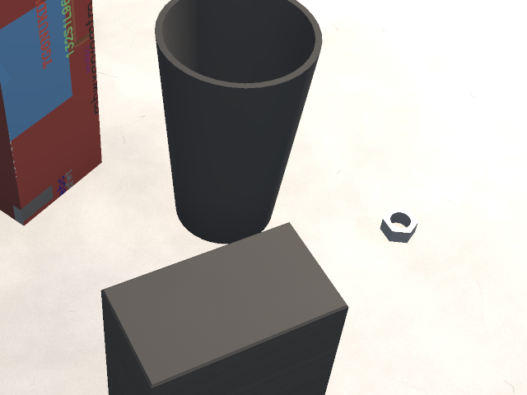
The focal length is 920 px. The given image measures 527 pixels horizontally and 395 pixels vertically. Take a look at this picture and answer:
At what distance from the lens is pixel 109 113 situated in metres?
0.522

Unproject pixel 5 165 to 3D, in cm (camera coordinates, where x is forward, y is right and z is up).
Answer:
(43.5, -12.1, 1.5)

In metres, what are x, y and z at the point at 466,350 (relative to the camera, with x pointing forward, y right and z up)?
(0.437, 0.096, -0.072)

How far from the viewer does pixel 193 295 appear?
340 mm

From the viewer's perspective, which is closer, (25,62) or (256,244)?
(256,244)

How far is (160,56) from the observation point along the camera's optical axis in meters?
0.389

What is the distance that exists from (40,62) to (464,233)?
9.13 inches

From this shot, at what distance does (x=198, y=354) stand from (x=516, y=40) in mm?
368

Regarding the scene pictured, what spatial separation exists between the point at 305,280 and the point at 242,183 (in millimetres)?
90

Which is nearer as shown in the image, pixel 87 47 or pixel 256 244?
pixel 256 244

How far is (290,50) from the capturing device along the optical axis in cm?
42.9

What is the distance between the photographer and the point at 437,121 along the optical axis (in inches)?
21.33

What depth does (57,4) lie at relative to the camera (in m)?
0.397

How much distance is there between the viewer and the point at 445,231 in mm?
485

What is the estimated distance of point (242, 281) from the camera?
347mm

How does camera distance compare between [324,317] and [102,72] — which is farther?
[102,72]

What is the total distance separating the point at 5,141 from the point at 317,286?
0.166m
